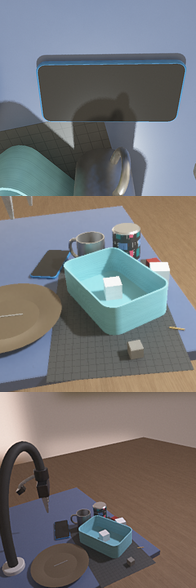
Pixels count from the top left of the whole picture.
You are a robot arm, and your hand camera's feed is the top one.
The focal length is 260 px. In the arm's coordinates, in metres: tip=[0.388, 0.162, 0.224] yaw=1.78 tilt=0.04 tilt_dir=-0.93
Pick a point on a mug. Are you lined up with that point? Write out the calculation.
Mug: at (104, 173)
Where the gripper would land: (91, 52)
Gap right in the picture ≈ 0.015 m
Gap up in the picture ≈ -0.133 m
Picture right, in the arm's axes = (cos(yaw), sin(yaw)) = (cos(1.78), sin(1.78)) = (-0.208, 0.978)
Picture up, in the arm's axes = (-sin(yaw), cos(yaw)) = (-0.978, -0.208)
Move = gap right × picture right + gap up × picture up = 0.015 × (-0.208, 0.978) + (-0.133) × (-0.978, -0.208) = (0.127, 0.042) m
Goal = tip + move = (0.388, 0.162) + (0.127, 0.042) = (0.515, 0.204) m
Length of the move = √(0.127² + 0.042²) = 0.134 m
Lined up (within 0.02 m)? 0.134 ≥ 0.02, so no
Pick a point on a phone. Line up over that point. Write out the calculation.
Phone: at (111, 90)
Where the gripper would land: (91, 52)
Gap right in the picture ≈ 0.021 m
Gap up in the picture ≈ -0.041 m
Picture right, in the arm's axes = (cos(yaw), sin(yaw)) = (cos(1.78), sin(1.78)) = (-0.208, 0.978)
Picture up, in the arm's axes = (-sin(yaw), cos(yaw)) = (-0.978, -0.208)
Move = gap right × picture right + gap up × picture up = 0.021 × (-0.208, 0.978) + (-0.041) × (-0.978, -0.208) = (0.036, 0.029) m
Goal = tip + move = (0.388, 0.162) + (0.036, 0.029) = (0.424, 0.191) m
Length of the move = √(0.036² + 0.029²) = 0.046 m
Lined up before moving (within 0.02 m)? 0.046 ≥ 0.02, so no
